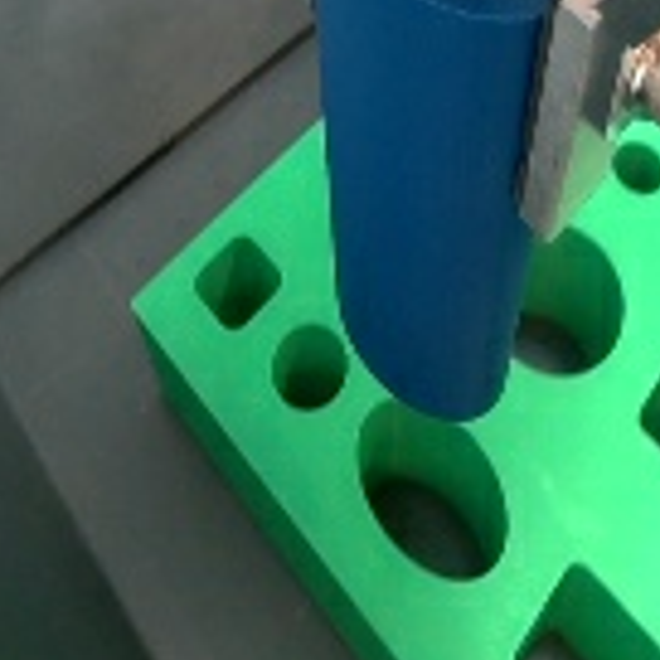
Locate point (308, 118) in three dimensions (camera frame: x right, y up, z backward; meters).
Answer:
(-0.011, 0.082, -0.389)

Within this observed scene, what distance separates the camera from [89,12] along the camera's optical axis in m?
0.358

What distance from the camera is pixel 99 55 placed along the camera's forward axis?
1.188 feet

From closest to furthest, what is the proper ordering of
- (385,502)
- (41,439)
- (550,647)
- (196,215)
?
(550,647) → (385,502) → (41,439) → (196,215)

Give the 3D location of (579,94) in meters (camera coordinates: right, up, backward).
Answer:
(0.039, 0.027, -0.114)

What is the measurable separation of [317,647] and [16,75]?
0.750 ft

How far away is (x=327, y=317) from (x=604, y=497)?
106 millimetres

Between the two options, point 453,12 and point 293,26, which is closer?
point 453,12

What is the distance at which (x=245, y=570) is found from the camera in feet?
0.969

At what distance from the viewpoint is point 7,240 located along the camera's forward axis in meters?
0.352

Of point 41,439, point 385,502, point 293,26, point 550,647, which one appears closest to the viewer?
point 550,647

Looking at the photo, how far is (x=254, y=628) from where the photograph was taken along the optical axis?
287 mm

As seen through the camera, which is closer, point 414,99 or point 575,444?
point 414,99

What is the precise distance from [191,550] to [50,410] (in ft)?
0.260

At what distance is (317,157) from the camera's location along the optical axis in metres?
0.312

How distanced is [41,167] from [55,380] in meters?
0.077

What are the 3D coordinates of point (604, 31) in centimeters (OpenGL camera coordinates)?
(4.0, 3.2, -10.4)

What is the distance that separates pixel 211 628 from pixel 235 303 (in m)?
0.094

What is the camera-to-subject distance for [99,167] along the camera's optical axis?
367 mm

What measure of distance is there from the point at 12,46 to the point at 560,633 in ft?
0.970

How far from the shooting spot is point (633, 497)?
0.244 meters

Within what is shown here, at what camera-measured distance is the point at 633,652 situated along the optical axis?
9.47 inches

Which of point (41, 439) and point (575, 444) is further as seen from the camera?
point (41, 439)
